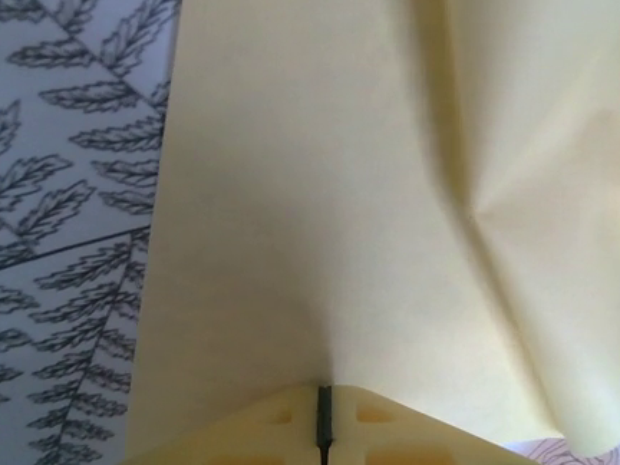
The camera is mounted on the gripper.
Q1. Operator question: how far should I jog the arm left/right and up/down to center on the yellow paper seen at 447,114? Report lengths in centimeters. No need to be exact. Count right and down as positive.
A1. [+2, -5]

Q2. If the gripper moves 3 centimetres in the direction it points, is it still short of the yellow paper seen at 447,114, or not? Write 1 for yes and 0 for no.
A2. 0

